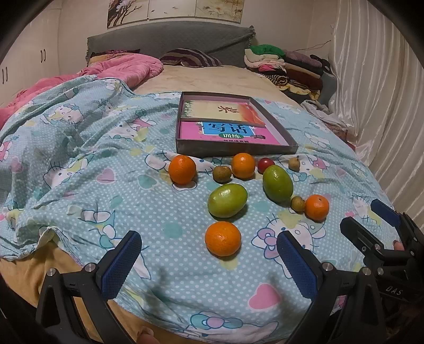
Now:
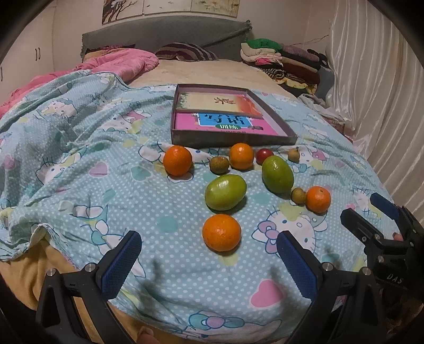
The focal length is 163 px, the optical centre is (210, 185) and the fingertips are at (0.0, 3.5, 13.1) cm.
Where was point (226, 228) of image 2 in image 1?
[227, 234]
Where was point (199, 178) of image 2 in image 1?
[202, 187]
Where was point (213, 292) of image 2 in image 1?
[214, 294]
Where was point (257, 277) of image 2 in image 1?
[256, 281]
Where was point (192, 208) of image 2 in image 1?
[195, 215]
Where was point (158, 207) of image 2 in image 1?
[164, 214]
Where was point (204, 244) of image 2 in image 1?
[207, 249]
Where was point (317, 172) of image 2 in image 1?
[316, 181]
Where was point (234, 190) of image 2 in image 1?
[235, 198]
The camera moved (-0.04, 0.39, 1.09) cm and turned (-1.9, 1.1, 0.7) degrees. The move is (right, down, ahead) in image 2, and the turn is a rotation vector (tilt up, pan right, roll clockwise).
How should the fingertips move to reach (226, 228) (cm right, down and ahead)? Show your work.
In image 1: (227, 234)
Lens distortion: small
Without the rotation = (227, 234) rotated by (1.9, -1.1, -0.7) degrees = (224, 228)
Disparity in x = 224 - 226 = -2 px, too small to triangulate
Depth by eye ≈ 14.6 cm
Right of the camera ≈ 1.4 cm
Down from the camera ≈ 4.0 cm
From the fingertips = (right, down, depth) - fingertips = (1.4, 4.0, 14.6) - (0.0, 3.5, 13.1) = (1.4, 0.5, 1.5) cm
Between the fingers? maybe
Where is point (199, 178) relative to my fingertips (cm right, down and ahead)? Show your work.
In image 1: (202, 187)
Lens distortion: small
Without the rotation = (202, 187) rotated by (1.9, -1.1, -0.7) degrees = (199, 182)
Disparity in y = 182 - 178 = 4 px, too small to triangulate
Depth by eye ≈ 21.4 cm
Right of the camera = (x - centre x) × depth / focal length = (199 - 210) × 21.4 / 163 = -1.4 cm
Down from the camera = (y - centre y) × depth / focal length = (178 - 185) × 21.4 / 163 = -0.9 cm
From the fingertips = (right, down, depth) - fingertips = (-1.4, -0.9, 21.4) - (0.0, 3.5, 13.1) = (-1.4, -4.4, 8.3) cm
Between the fingers? no
